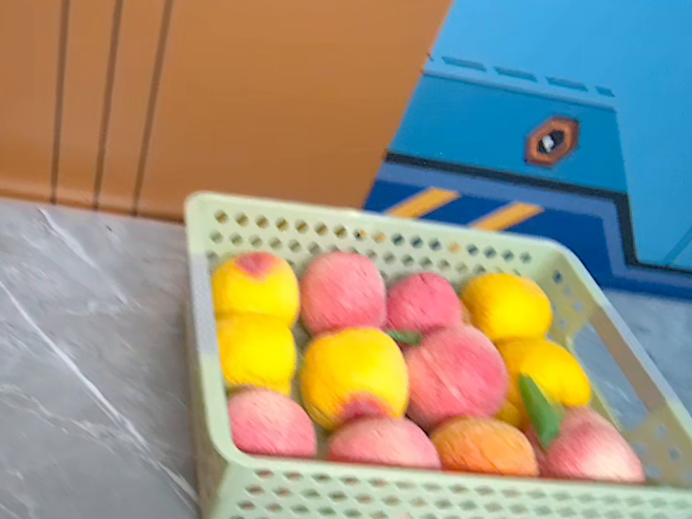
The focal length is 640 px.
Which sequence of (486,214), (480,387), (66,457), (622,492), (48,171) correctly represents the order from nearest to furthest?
(66,457)
(622,492)
(480,387)
(48,171)
(486,214)

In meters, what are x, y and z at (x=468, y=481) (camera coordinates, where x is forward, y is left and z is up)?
(0.340, -0.058, -0.106)

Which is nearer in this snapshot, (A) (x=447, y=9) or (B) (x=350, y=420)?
(B) (x=350, y=420)

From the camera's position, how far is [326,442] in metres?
0.408

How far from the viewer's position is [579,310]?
517 millimetres

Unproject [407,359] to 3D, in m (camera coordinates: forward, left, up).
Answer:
(0.448, -0.036, -0.064)

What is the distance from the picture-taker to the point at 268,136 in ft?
1.807

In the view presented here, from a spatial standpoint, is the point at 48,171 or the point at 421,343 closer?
the point at 421,343

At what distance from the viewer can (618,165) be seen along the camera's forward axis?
2.158 feet

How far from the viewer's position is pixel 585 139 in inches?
24.91

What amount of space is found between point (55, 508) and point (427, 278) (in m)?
0.300

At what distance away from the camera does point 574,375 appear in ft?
1.542

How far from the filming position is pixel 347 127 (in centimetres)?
56.6

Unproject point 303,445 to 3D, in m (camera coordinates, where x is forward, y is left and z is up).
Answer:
(0.342, 0.024, -0.094)

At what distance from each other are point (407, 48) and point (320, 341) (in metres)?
0.235

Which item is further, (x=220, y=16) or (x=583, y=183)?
(x=583, y=183)

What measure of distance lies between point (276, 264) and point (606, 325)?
0.226 m

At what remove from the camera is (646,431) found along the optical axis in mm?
450

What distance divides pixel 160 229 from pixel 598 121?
372 mm

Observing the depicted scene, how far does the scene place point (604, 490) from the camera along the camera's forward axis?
1.226 feet

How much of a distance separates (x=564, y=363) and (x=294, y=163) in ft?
0.836

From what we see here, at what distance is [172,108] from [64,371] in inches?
8.92

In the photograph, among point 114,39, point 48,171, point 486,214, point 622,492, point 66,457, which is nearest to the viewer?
point 66,457
